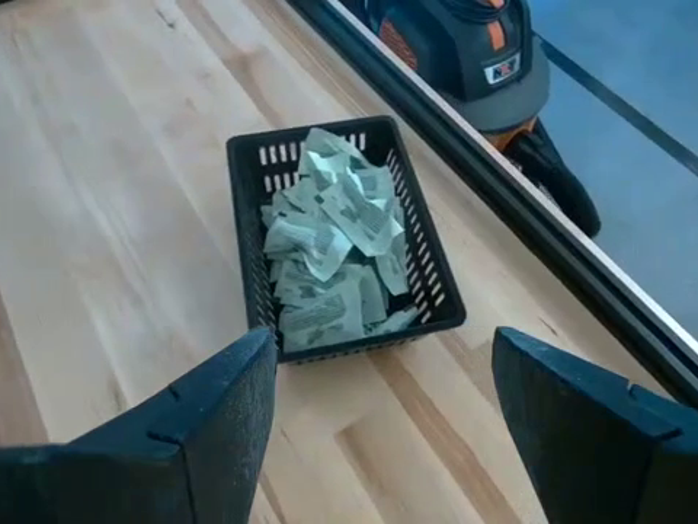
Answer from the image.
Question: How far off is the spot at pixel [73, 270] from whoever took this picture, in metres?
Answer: 0.314

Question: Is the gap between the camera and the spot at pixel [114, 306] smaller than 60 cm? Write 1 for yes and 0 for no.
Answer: 1

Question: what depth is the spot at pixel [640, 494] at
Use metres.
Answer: 0.061

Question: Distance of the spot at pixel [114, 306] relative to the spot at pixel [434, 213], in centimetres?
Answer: 22.7

